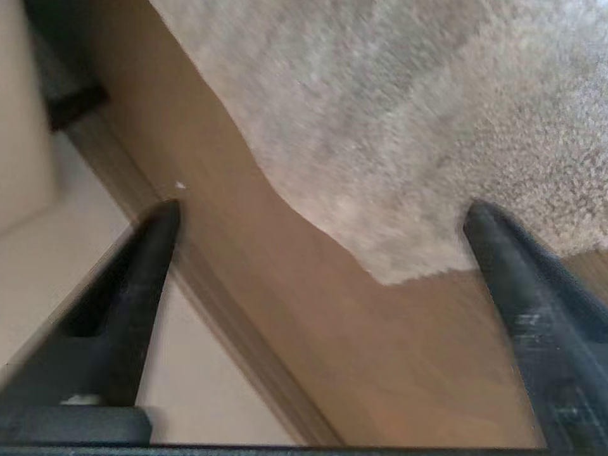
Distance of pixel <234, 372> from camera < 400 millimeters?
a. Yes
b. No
b.

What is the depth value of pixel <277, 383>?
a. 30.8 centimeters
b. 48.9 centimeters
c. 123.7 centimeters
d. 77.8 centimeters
d.

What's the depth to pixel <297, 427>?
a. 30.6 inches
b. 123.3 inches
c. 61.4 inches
a.

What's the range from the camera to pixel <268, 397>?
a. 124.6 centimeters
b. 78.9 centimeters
b.

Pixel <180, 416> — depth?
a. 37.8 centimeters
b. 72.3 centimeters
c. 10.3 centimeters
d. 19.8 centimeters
b.

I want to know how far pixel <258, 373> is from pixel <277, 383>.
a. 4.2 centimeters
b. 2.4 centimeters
a.

